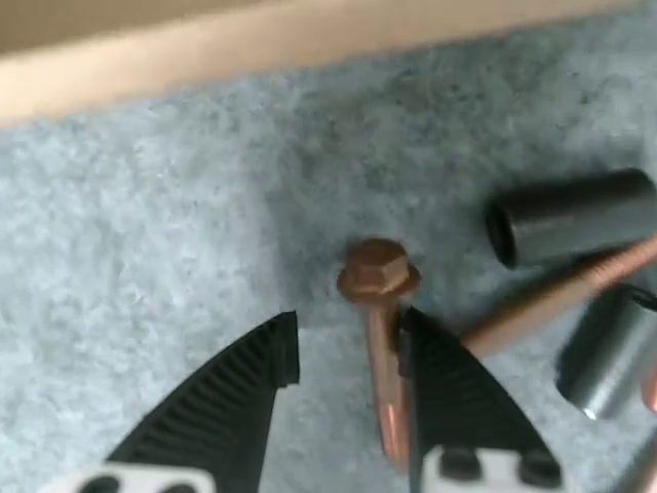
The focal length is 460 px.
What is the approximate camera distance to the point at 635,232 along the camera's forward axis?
10.7 centimetres

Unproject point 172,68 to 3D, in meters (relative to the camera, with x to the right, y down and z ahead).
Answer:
(-0.034, -0.040, 0.103)

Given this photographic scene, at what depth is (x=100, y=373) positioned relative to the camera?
0.136 meters

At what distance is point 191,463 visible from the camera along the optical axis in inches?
3.15

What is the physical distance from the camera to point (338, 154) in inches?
4.51

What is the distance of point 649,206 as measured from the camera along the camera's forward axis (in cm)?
10.4

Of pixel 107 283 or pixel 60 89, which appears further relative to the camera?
pixel 107 283

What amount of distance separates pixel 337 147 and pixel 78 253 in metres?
0.073

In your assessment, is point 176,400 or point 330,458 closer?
point 176,400

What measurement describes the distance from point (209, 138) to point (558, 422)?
0.446 feet

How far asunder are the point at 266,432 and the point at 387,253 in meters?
0.050

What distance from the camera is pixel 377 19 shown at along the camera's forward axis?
10.0 centimetres

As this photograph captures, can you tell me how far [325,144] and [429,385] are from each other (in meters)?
0.060

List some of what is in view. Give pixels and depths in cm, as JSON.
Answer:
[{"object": "copper-coloured hex-head bolt", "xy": [383, 359], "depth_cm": 12.9}]

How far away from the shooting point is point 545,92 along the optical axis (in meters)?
0.111

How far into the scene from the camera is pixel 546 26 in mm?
106

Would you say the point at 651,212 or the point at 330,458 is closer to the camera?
the point at 651,212

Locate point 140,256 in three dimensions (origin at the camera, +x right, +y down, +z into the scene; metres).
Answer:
(-0.049, 0.003, 0.123)
